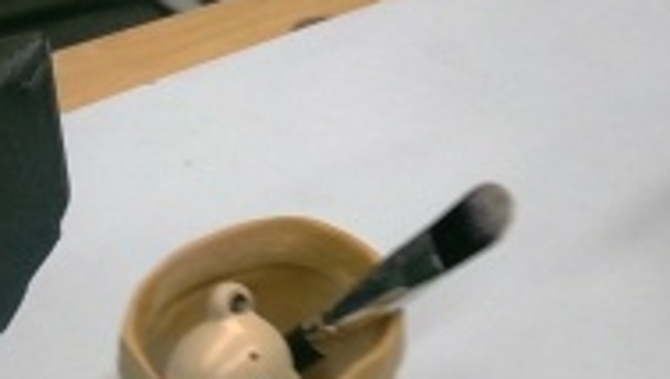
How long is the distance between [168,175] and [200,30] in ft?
0.610

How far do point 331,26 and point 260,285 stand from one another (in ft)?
0.986

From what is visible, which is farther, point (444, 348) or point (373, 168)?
point (373, 168)

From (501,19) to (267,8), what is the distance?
0.565 ft

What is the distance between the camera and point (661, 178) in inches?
15.80

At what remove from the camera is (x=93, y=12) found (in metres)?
1.912

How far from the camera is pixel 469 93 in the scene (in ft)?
1.504

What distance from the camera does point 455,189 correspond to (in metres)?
0.388

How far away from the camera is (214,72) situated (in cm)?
45.9

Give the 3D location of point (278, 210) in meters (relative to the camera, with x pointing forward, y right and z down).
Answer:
(0.367, -0.027, 0.009)

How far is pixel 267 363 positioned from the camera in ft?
0.572

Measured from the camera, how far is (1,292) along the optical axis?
0.282 ft

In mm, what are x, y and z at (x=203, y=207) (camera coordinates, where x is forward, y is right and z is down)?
(366, -62, 8)

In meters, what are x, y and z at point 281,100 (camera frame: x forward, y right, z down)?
(0.439, -0.030, -0.051)

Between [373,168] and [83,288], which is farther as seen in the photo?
[373,168]

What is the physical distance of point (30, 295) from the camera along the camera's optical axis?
1.043 feet

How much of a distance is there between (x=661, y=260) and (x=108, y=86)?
1.066 ft

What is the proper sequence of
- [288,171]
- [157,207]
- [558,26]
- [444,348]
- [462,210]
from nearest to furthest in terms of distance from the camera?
[462,210]
[444,348]
[157,207]
[288,171]
[558,26]

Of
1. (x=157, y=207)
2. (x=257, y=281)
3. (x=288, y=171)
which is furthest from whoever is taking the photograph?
(x=288, y=171)

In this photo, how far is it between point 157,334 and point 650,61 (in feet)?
1.310

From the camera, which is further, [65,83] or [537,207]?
[65,83]

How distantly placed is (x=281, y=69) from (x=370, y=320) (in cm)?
27.0

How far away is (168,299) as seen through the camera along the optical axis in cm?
23.0
